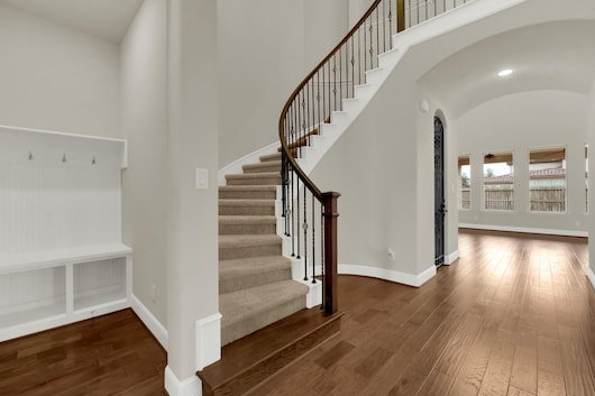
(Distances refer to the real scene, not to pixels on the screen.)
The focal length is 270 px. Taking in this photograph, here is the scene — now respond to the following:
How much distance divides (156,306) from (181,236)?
1.14 m

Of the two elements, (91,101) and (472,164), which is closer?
(91,101)

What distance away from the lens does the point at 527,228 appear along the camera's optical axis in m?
8.11

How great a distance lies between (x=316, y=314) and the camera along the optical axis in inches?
93.2

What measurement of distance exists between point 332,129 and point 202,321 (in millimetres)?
3052

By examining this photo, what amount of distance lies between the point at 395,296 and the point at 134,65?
364cm

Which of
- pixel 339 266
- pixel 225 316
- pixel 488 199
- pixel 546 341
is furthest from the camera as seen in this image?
pixel 488 199

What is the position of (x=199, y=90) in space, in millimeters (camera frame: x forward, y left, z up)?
(1496, 566, 613)

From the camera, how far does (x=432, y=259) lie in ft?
12.8

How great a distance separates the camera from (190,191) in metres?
1.47

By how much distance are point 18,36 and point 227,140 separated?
96.9 inches

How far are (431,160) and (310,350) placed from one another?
298 cm

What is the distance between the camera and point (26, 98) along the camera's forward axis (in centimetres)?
236

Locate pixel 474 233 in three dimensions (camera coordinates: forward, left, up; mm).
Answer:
(8001, -4869, -993)

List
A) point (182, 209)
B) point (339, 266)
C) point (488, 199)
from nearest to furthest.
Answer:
point (182, 209), point (339, 266), point (488, 199)

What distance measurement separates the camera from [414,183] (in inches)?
136

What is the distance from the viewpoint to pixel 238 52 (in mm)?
4201

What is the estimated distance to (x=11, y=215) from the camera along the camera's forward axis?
2.28m

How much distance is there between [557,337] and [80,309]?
4.09m

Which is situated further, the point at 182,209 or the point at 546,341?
the point at 546,341

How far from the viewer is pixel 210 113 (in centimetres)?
155

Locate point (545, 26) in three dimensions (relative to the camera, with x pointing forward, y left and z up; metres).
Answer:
(2.65, -2.25, 1.58)
